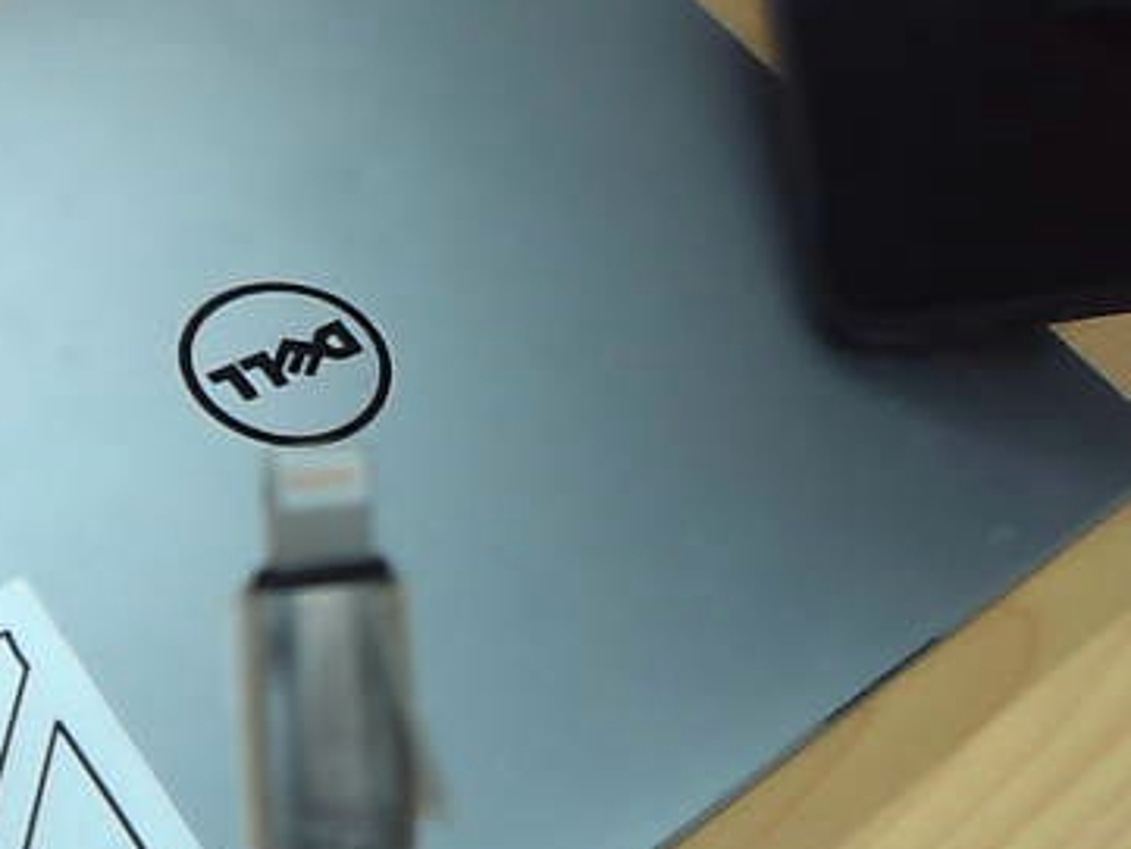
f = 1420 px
Does the Dell logo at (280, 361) fall inside the right half of the frame?
=> No.
Measuring horizontal pixel position from the image's left edge, is the Dell logo nearer to that edge than the phone?
=> Yes.
For a grab at the centre of this view, which way would the grab be too far relative to the phone, left or right?
=> Left.
